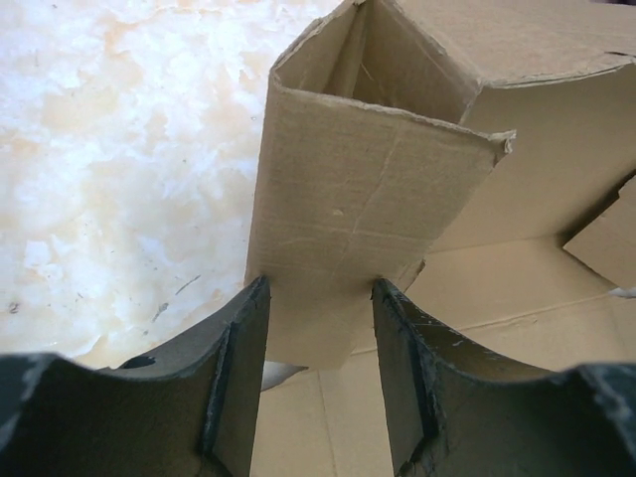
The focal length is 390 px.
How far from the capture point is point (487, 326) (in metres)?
0.287

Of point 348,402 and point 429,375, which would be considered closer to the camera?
point 429,375

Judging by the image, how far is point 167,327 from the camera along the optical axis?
23.9 centimetres

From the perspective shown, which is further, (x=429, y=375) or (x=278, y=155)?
(x=278, y=155)

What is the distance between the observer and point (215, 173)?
0.278 m

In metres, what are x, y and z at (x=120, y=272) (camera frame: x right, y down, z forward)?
(-0.127, 0.021, 0.243)

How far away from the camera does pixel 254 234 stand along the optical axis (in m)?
0.132

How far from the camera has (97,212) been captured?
0.824 ft

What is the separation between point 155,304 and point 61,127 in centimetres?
14.1

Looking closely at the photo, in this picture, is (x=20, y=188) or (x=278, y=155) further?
(x=20, y=188)

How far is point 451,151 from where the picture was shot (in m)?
0.102

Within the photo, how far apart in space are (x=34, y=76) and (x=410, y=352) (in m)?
0.320

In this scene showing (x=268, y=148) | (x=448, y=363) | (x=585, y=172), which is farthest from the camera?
(x=585, y=172)

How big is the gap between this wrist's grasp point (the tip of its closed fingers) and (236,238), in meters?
0.134

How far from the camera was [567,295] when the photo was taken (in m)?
0.312

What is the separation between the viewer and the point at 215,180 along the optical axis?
0.277 metres

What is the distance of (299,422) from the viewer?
23.9 centimetres

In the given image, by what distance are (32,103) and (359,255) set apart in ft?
0.872

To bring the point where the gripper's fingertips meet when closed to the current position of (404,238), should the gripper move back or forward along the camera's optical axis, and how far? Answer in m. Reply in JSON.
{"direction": "back", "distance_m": 0.019}

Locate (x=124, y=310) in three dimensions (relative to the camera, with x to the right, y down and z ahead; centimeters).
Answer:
(-12.2, 4.4, 23.6)

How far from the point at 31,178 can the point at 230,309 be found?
0.220m

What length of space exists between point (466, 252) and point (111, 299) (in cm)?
25.3

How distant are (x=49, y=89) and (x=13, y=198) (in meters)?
0.084

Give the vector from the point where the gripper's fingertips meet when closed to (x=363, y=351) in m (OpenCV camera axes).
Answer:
(0.026, 0.057, 0.114)

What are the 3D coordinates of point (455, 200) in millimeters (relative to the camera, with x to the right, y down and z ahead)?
(40, -12, 116)

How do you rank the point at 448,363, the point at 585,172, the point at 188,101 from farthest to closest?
the point at 188,101
the point at 585,172
the point at 448,363

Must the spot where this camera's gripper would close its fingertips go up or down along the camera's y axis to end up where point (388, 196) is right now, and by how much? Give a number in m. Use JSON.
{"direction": "up", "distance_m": 0.032}
